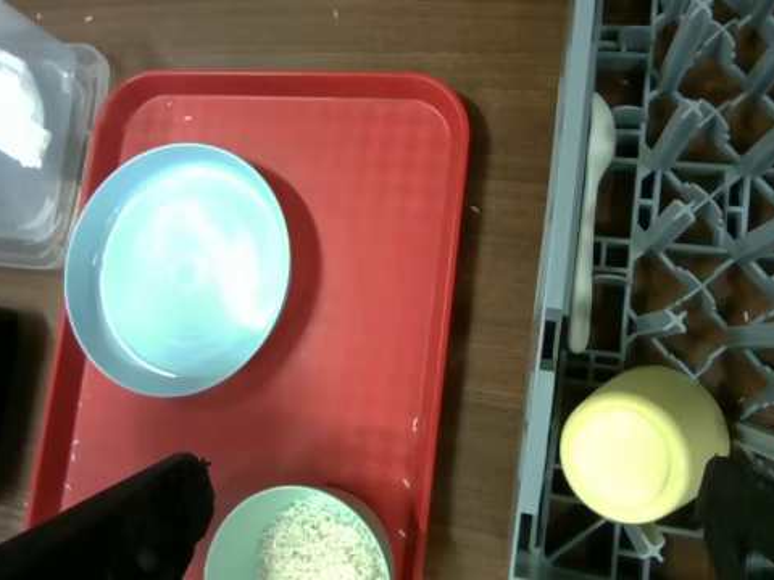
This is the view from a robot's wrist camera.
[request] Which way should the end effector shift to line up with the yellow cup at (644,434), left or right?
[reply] right
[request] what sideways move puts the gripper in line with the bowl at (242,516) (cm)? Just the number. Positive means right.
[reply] -12.8
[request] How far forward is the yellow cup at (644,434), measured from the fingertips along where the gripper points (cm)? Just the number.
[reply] 10.9
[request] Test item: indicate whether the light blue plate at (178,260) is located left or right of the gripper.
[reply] left
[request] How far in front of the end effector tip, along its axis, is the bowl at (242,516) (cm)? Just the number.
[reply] 15.9
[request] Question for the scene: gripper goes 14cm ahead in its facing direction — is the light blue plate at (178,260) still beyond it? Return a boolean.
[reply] True
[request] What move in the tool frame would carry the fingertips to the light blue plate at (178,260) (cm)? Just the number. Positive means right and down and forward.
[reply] (-20.7, 7.2, 29.2)
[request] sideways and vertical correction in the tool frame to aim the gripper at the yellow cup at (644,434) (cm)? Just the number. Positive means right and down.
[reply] (8.3, 8.1)
